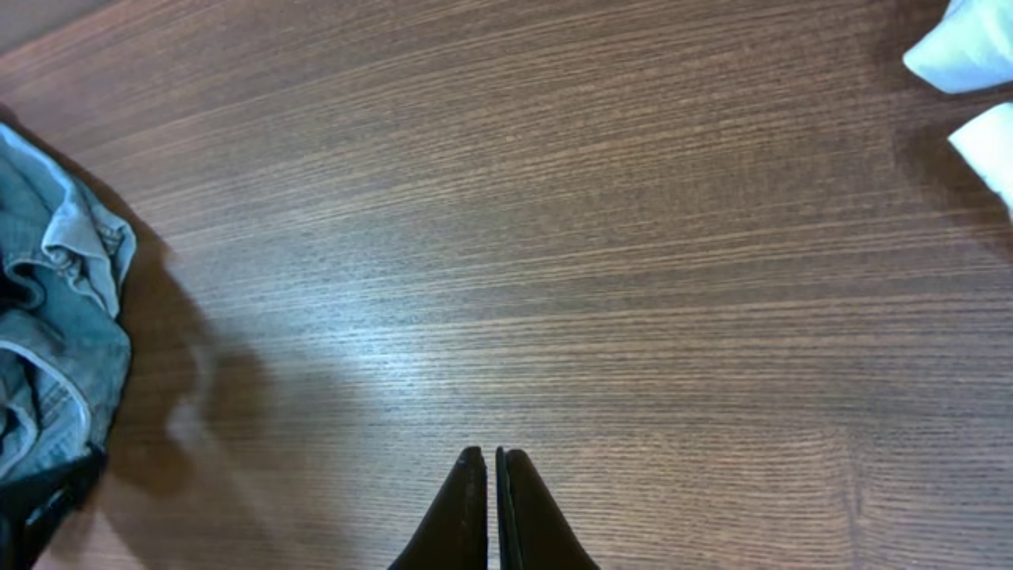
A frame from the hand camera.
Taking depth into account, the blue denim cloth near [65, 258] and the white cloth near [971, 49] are 408 millimeters apart.
